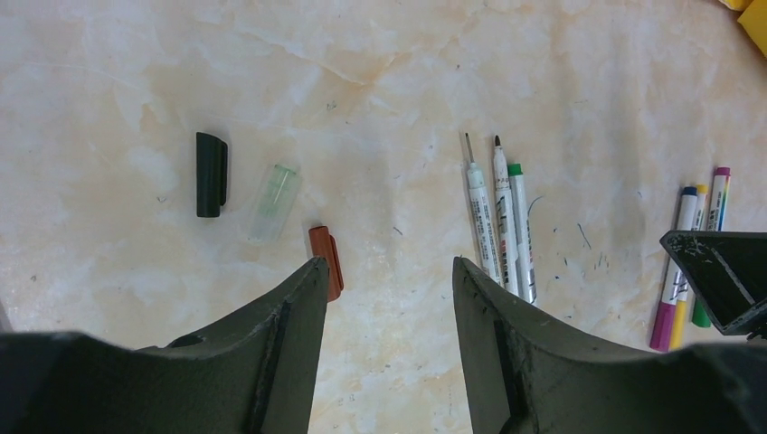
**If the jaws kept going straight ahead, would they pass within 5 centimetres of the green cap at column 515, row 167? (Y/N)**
N

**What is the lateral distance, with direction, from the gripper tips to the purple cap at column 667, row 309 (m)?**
0.231 metres to the right, approximately.

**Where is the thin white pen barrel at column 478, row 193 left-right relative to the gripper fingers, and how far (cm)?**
Roughly 5.6 centimetres to the right.

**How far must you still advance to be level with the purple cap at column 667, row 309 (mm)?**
68 millimetres more.

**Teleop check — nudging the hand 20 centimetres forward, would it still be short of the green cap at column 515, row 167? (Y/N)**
N

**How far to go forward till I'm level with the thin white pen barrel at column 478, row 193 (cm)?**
9.0 centimetres forward.

